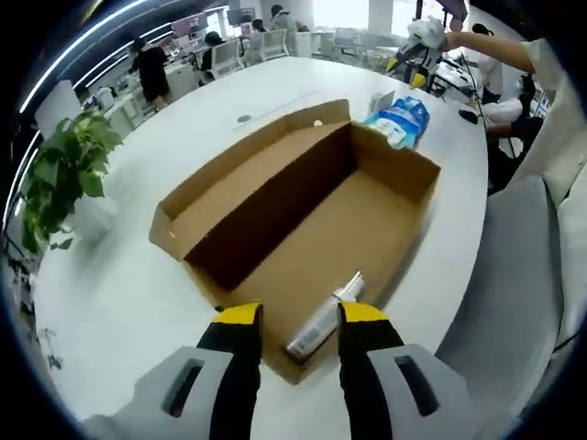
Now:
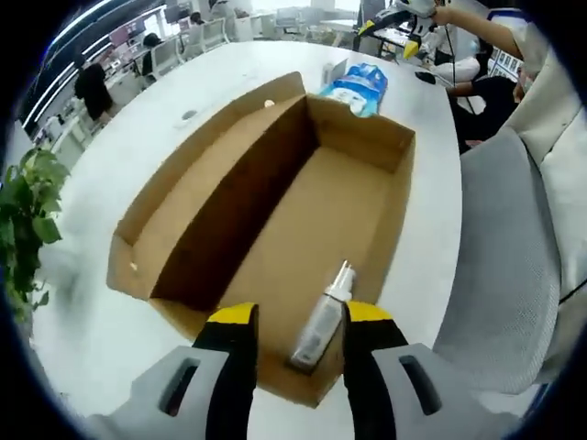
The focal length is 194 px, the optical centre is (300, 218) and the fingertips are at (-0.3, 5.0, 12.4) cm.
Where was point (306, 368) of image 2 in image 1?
[300, 356]
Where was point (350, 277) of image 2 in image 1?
[359, 285]
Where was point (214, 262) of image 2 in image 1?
[243, 249]
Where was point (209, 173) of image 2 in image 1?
[253, 176]
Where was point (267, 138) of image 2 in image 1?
[310, 155]
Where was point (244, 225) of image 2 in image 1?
[276, 225]
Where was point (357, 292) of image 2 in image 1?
[362, 299]
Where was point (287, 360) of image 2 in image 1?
[284, 347]
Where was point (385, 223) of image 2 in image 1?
[401, 245]
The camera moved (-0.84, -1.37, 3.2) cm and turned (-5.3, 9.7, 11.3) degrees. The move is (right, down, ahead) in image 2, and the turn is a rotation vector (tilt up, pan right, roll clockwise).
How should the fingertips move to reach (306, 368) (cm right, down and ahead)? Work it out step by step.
In image 1: (300, 356)
Lens distortion: too large to triangulate
Depth ≈ 14.0 cm
Right of the camera ≈ 0.6 cm
Down from the camera ≈ 13.9 cm
From the fingertips = (right, down, depth) − fingertips = (0.6, 13.9, 14.0) − (-0.3, 5.0, 12.4) = (0.9, 8.9, 1.6) cm
Between the fingers? no
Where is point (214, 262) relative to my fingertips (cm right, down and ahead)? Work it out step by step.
In image 1: (243, 249)
Lens distortion: too large to triangulate
Depth ≈ 18.6 cm
Right of the camera ≈ -9.1 cm
Down from the camera ≈ 4.7 cm
From the fingertips = (right, down, depth) − fingertips = (-9.1, 4.7, 18.6) − (-0.3, 5.0, 12.4) = (-8.8, -0.3, 6.2) cm
Between the fingers? no
